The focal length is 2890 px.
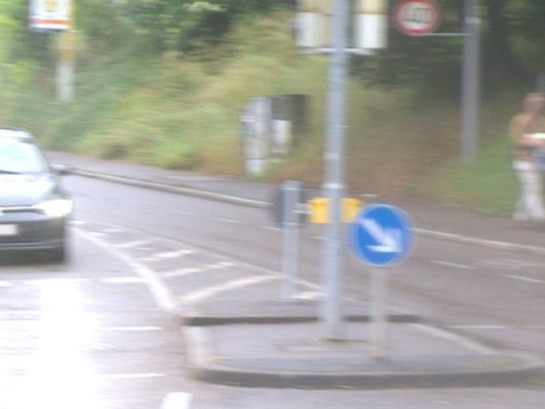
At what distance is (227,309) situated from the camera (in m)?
24.3

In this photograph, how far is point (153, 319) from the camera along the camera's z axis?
24.3 metres

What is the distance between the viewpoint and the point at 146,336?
22672 mm

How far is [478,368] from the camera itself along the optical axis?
19.1m

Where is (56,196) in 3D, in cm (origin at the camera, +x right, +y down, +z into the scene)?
(-236, -8, 3145)

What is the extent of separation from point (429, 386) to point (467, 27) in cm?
3217

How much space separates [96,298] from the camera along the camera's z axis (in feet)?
86.5

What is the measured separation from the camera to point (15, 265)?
98.4 ft

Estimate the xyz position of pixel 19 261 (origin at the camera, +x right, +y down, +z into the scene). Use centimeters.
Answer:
(-264, 58, 3008)

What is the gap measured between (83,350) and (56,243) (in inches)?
429

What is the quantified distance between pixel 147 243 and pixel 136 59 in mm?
33044

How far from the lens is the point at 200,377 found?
19.1m

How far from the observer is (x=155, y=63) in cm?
6229

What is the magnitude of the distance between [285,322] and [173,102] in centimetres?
3428

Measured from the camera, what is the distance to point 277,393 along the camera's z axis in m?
17.7

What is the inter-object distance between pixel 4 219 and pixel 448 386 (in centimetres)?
1361

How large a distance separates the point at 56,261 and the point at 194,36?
35162 mm

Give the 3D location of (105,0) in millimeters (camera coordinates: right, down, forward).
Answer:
(-3969, -4801, 68511)
